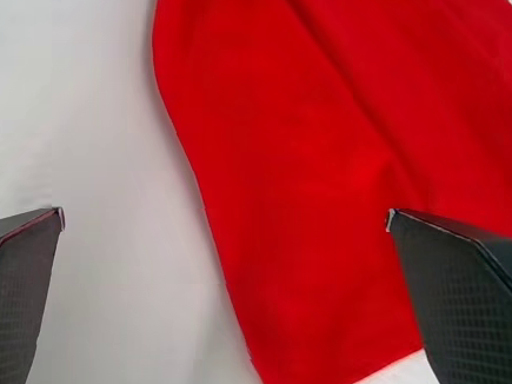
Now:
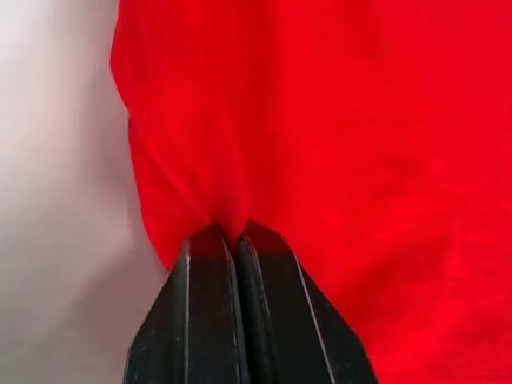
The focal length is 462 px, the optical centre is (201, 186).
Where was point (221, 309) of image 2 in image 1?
on the gripper
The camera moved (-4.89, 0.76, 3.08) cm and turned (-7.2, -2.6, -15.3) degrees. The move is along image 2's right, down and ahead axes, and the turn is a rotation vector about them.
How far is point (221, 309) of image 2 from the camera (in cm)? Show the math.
In image 1: it moves with the camera, so can't triangulate
Depth by eye ≈ 6.5 cm
